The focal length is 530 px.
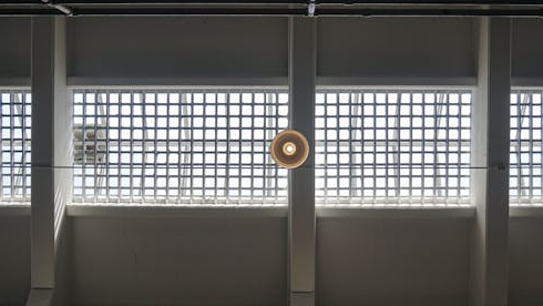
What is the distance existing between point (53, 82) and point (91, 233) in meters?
3.68

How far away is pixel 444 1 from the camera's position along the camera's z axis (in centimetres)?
587

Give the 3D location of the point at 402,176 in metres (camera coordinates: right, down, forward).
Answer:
(3.16, 0.57, 12.73)

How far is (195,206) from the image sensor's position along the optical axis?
12492 mm

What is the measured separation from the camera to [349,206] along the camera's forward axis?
1243 cm

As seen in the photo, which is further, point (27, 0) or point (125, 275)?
point (125, 275)

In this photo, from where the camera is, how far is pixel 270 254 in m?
12.7

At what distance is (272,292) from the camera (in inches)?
500

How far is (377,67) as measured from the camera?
12.4 meters

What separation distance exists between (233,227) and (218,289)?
60.4 inches

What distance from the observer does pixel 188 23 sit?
1260cm

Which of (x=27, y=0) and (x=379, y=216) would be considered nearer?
(x=27, y=0)

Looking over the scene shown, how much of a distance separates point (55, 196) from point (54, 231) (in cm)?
75

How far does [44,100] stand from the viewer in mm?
11422

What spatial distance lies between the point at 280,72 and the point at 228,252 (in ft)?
14.5

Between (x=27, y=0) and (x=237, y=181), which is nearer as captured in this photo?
(x=27, y=0)

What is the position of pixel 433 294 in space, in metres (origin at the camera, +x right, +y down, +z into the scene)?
(3.85, 3.35, 12.53)

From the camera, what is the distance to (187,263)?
12.7 metres

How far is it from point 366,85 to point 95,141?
257 inches

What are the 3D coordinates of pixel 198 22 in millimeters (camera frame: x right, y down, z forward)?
(-1710, -3075, 12629)

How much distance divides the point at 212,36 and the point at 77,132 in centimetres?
397
